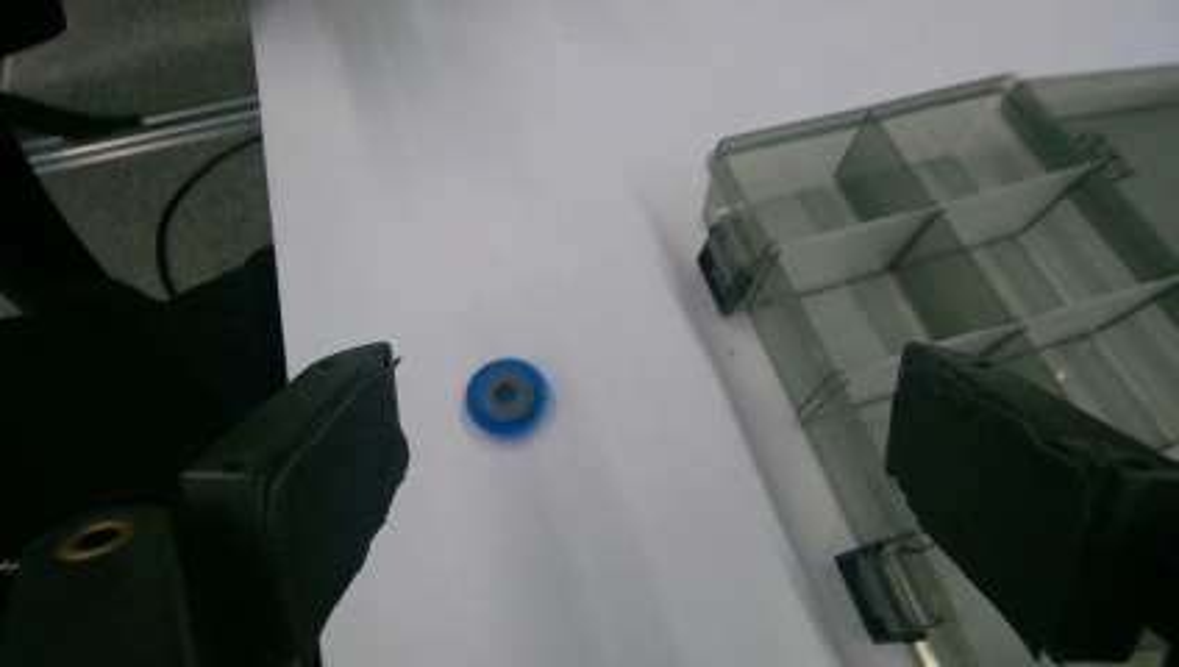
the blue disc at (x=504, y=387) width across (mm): 28
